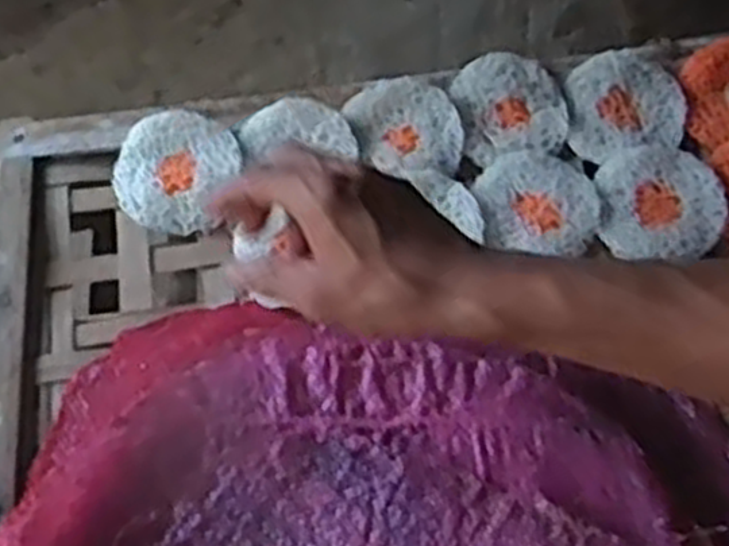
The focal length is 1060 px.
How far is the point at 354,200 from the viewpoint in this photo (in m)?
0.49

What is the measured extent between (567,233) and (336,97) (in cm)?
16.9

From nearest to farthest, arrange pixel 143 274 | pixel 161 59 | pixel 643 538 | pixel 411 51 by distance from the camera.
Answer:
pixel 643 538 < pixel 143 274 < pixel 161 59 < pixel 411 51

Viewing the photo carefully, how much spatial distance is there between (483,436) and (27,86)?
25.22 inches

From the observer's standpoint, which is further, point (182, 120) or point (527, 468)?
point (182, 120)

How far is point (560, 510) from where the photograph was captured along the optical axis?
0.55 metres

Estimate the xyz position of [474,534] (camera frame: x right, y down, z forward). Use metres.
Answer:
(0.057, 0.135, 0.546)

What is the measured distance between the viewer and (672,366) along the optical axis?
454 mm

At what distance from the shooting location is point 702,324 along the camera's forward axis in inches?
17.40

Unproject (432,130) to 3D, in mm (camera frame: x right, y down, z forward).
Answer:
(42, -89, 659)

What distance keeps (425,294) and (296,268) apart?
0.222ft

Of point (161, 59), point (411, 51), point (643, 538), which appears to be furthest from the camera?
point (411, 51)

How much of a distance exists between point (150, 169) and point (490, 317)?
27.6 cm

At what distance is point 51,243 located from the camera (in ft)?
2.10

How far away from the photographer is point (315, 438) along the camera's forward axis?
1.869 feet

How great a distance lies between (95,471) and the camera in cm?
53.9

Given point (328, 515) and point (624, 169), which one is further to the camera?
point (624, 169)

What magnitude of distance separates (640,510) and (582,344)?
0.426ft

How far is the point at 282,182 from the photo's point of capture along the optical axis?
504 mm

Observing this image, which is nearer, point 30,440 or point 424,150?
point 30,440

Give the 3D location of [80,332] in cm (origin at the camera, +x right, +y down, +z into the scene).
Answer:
(-16.4, 3.4, 61.3)

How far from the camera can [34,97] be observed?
3.333ft

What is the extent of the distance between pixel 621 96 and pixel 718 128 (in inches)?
2.46
